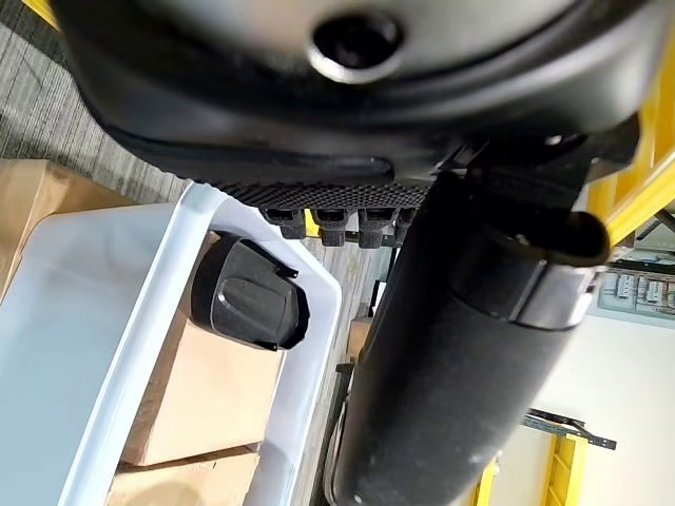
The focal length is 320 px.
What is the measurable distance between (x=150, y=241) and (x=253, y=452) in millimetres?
461

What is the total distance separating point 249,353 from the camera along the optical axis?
1.715 ft

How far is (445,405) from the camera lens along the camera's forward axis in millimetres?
80

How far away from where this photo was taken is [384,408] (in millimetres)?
87

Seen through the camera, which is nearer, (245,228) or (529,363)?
(529,363)

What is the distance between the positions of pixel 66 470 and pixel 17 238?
301mm

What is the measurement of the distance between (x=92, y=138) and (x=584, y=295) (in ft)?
2.726

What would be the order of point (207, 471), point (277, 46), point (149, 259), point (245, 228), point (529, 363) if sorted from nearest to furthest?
point (277, 46) → point (529, 363) → point (149, 259) → point (245, 228) → point (207, 471)

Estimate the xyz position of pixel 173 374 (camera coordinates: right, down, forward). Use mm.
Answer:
(-219, 132, 390)

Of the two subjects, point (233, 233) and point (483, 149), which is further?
point (233, 233)

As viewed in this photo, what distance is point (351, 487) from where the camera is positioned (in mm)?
94

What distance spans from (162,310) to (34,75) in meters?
0.570

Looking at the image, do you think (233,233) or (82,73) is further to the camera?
(233,233)

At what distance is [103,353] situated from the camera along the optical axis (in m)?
0.282

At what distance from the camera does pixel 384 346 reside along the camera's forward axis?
3.40 inches

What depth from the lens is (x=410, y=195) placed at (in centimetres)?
9.4

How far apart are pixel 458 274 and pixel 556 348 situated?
0.026 meters

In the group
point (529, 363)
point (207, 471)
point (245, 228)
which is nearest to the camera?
point (529, 363)

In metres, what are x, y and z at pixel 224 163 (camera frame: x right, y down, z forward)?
(-0.026, -0.020, 0.063)

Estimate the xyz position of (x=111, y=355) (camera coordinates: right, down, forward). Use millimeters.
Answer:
(-210, 78, 277)

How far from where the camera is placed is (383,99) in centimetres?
5.3

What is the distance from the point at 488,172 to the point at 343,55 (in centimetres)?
3.5

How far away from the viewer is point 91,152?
2.056ft
